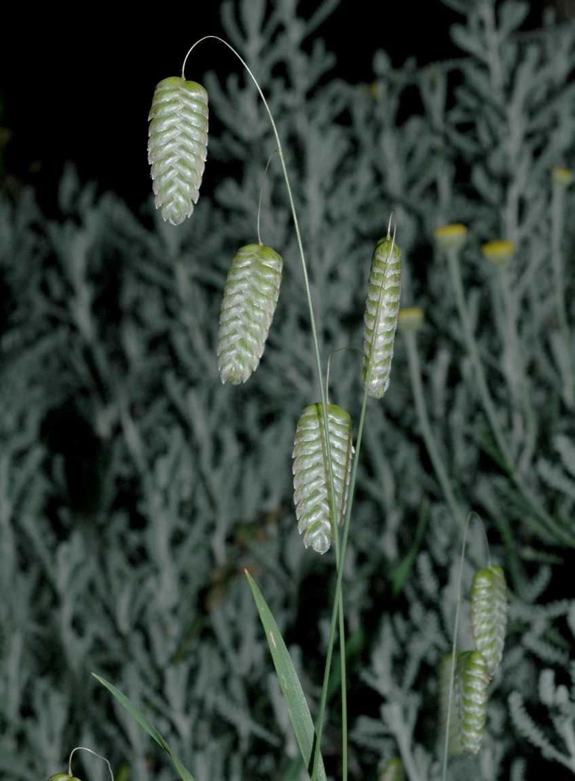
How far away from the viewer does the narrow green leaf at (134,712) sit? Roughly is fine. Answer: The camera is 18cm from the narrow green leaf at (134,712).
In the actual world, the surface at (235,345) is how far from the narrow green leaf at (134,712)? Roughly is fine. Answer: Best guess: 5cm.
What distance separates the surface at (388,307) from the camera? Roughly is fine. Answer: 18cm from the camera.
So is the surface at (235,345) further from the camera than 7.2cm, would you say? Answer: yes
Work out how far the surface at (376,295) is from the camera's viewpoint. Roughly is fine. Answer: Estimated at 18cm.
